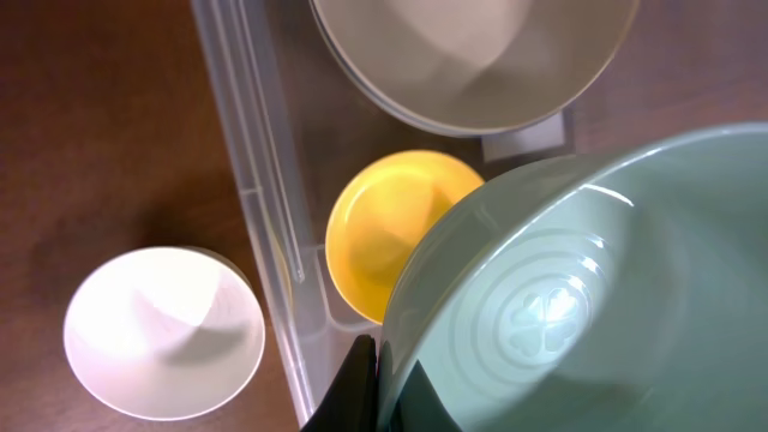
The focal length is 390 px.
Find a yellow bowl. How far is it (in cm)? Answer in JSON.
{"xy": [393, 202], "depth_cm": 29.5}
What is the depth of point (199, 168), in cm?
27.8
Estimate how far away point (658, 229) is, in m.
0.12
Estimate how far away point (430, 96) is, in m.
0.26
